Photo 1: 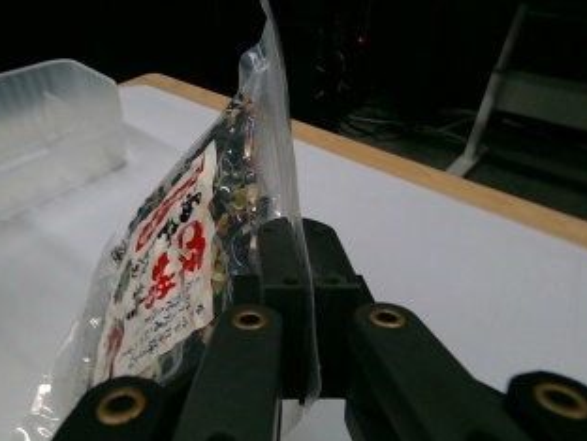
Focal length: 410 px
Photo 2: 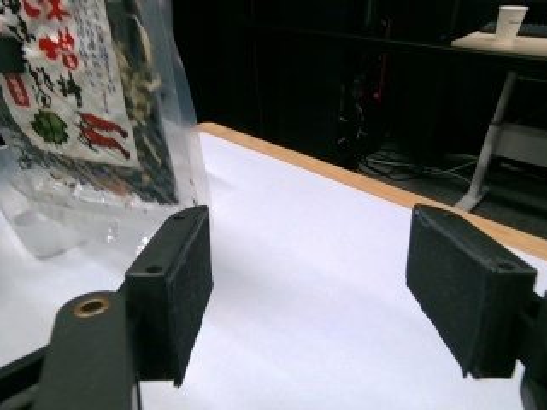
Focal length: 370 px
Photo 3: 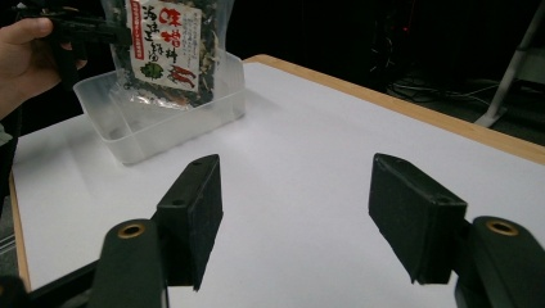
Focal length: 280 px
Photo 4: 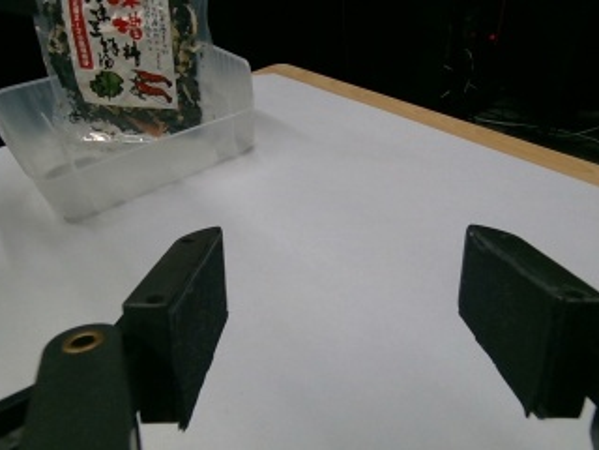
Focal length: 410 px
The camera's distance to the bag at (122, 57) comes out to 0.389m.
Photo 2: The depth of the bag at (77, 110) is 0.241m.
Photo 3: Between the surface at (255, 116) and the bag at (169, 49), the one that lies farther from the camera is the surface at (255, 116).
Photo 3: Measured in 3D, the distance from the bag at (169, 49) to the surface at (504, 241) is 0.416m.
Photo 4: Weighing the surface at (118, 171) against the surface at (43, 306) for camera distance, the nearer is the surface at (43, 306).
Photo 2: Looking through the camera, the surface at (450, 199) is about 1.787m away.
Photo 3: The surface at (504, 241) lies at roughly 0.059m from the camera.
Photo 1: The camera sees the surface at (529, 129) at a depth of 2.015m.
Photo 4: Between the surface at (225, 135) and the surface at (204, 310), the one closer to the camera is the surface at (204, 310).
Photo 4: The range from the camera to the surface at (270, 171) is 0.424m.
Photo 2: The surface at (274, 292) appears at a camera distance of 0.376m.
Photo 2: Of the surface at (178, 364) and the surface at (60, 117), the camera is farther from the surface at (60, 117).
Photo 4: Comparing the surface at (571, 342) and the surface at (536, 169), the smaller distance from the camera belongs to the surface at (571, 342).
